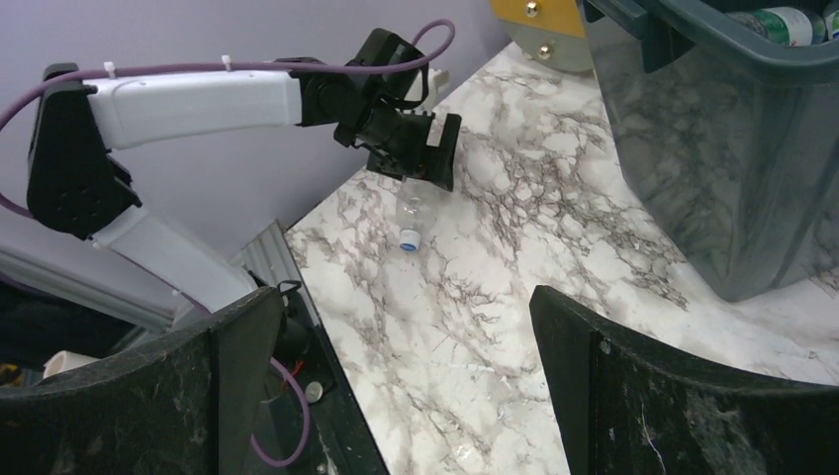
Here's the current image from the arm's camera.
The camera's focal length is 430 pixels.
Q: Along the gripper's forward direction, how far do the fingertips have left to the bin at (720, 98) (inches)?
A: 4.9
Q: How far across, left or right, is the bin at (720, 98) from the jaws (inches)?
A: right: 6.7
